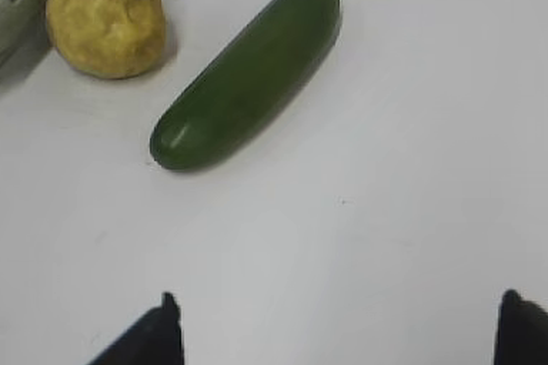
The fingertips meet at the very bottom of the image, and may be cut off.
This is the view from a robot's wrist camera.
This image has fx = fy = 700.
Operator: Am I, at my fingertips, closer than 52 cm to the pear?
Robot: yes
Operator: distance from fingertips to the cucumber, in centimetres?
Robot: roughly 31.0 cm
